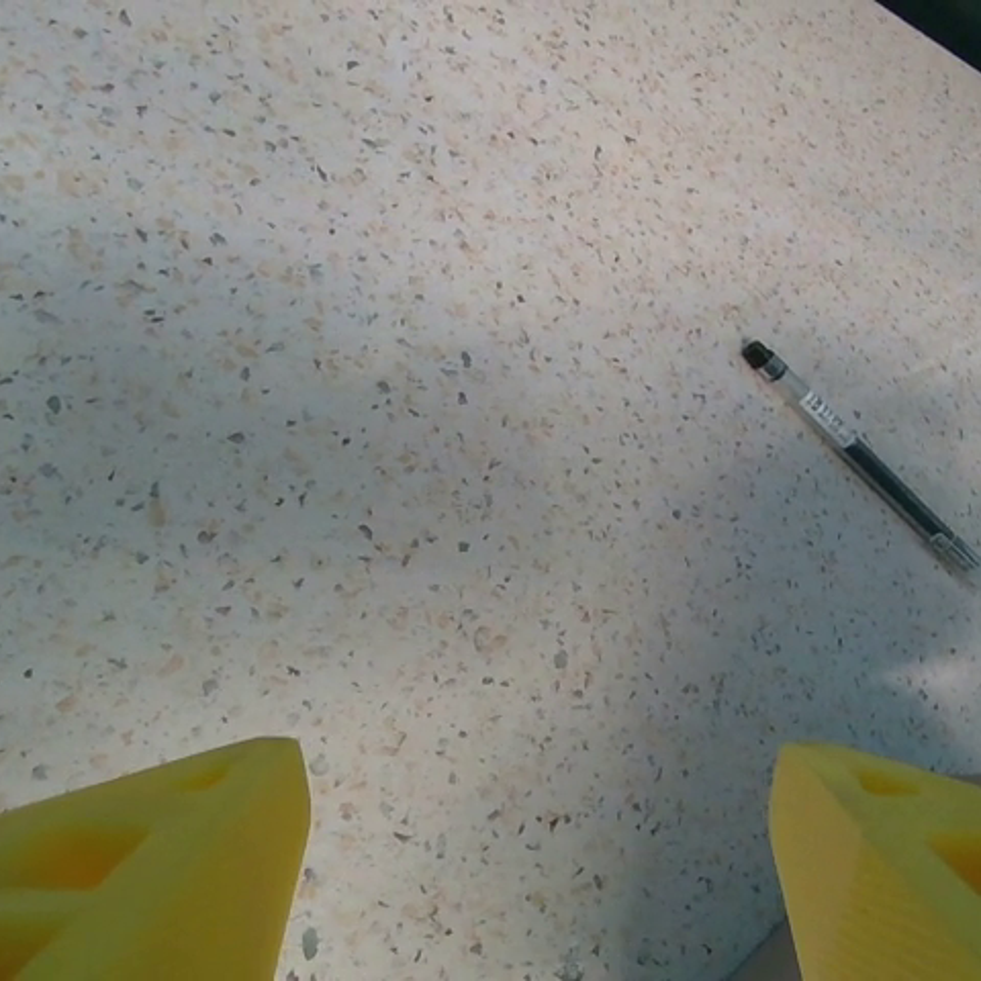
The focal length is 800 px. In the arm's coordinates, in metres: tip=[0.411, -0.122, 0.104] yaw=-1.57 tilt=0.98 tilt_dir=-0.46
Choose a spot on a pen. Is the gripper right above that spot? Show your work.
Pen: at (951, 550)
Spot straight below the gripper: (301, 785)
Gap right in the picture ≈ 0.239 m
Gap up in the picture ≈ 0.087 m
Picture right, in the arm's axes = (cos(yaw), sin(yaw)) = (cos(-1.57), sin(-1.57)) = (0.001, -1.000)
Picture up, in the arm's axes = (-sin(yaw), cos(yaw)) = (1.000, 0.001)
Move = gap right × picture right + gap up × picture up = 0.239 × (0.001, -1.000) + 0.087 × (1.000, 0.001) = (0.087, -0.239) m
New position = tip + move = (0.411, -0.122) + (0.087, -0.239) = (0.498, -0.361) m
Distance to move = √(0.087² + (-0.239)²) = 0.254 m
Lined up (within 0.02 m)? 0.254 ≥ 0.02, so no
